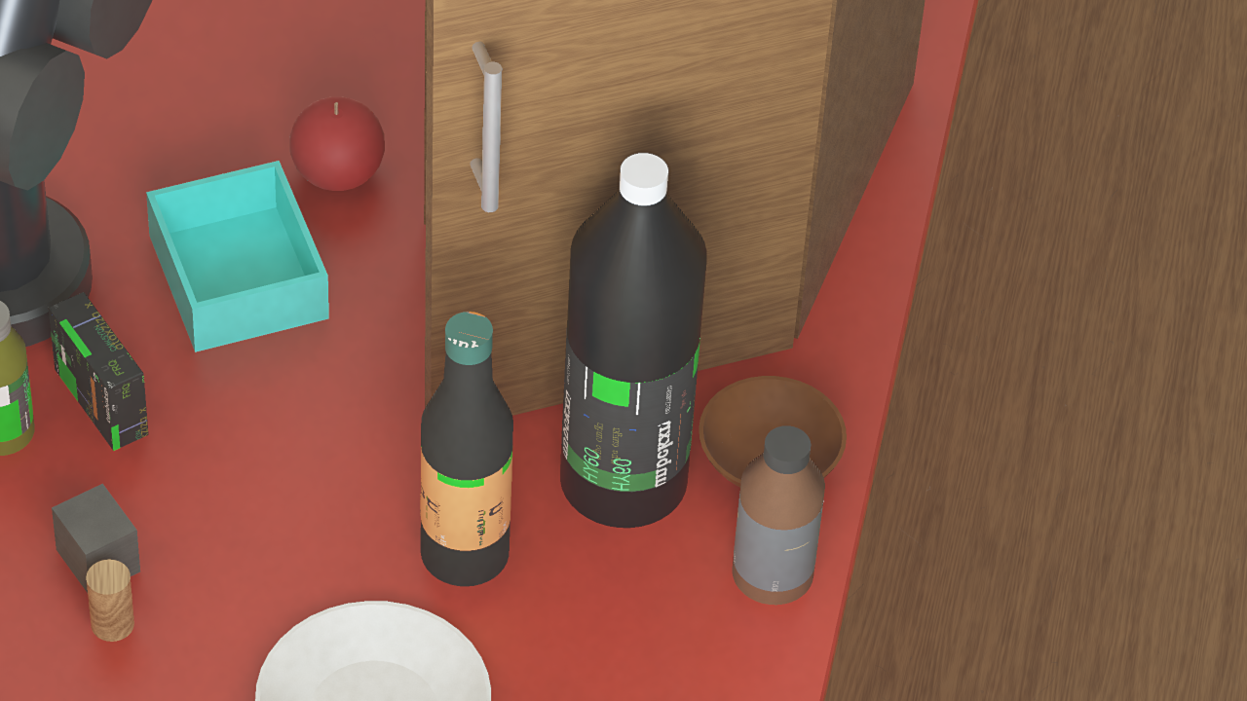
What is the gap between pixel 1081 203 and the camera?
403.7 cm

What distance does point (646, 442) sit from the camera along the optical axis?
2654mm

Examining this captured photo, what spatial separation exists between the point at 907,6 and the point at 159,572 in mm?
675

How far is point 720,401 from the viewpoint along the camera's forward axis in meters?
2.765

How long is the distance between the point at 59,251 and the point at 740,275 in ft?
1.583

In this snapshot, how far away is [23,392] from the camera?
8.886 feet

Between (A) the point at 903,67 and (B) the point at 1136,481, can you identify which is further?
(B) the point at 1136,481

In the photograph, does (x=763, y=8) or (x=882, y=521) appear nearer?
(x=763, y=8)

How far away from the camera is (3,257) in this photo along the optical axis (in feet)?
9.068

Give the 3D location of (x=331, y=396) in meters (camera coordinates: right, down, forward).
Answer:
(-0.203, 0.032, 2.787)

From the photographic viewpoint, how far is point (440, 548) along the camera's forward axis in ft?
8.729

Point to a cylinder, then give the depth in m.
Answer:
(110, 600), 2.610 m

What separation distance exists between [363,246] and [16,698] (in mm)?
453

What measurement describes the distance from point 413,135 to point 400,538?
0.374m

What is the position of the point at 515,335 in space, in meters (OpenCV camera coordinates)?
(-0.073, -0.010, 2.713)

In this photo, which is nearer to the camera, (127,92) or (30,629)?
(30,629)

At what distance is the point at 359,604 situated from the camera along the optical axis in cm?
264.2

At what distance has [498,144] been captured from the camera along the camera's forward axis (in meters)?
2.508
